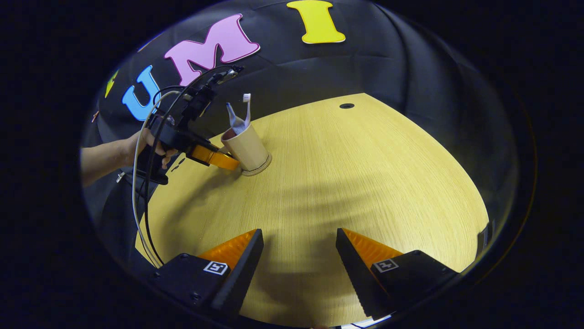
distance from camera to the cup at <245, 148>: 29.8 cm
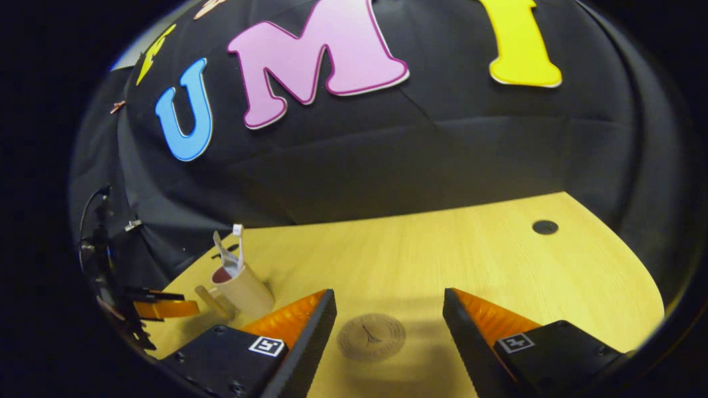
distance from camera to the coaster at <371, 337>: 21.5 cm
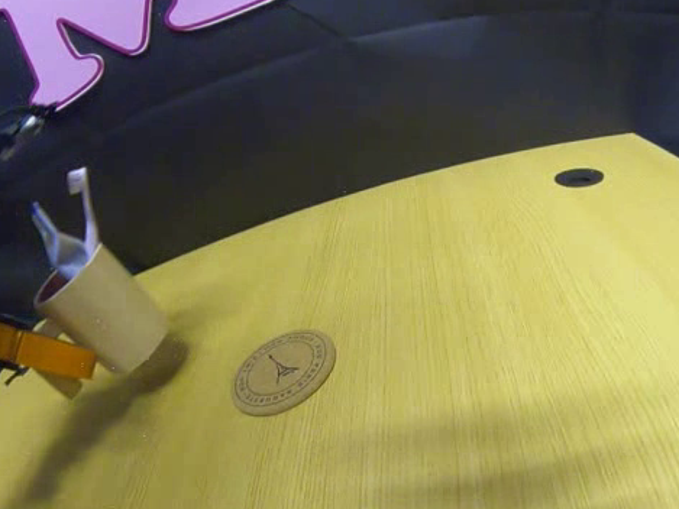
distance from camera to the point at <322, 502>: 22.0 cm
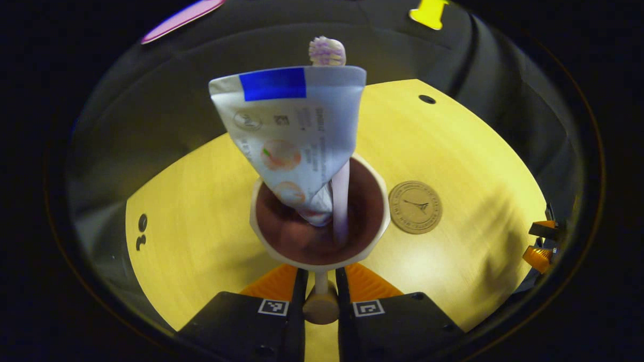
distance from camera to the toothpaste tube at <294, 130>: 5.1 cm
